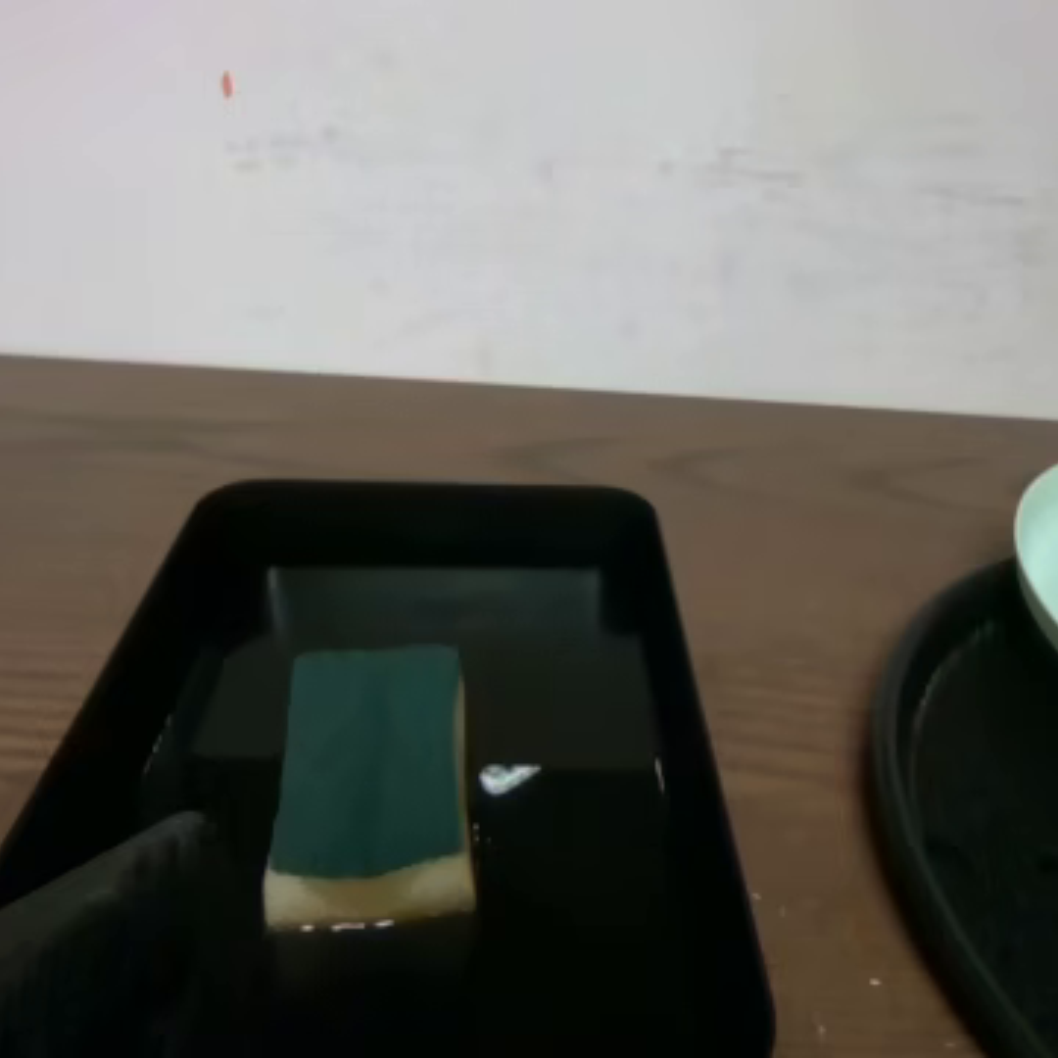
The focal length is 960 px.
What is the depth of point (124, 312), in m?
0.57
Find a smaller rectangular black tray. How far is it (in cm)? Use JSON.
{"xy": [609, 965], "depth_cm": 26.7}
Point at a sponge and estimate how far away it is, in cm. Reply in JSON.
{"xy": [368, 850], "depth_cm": 26.7}
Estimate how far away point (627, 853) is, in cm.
30.1
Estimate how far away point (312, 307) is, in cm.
57.2
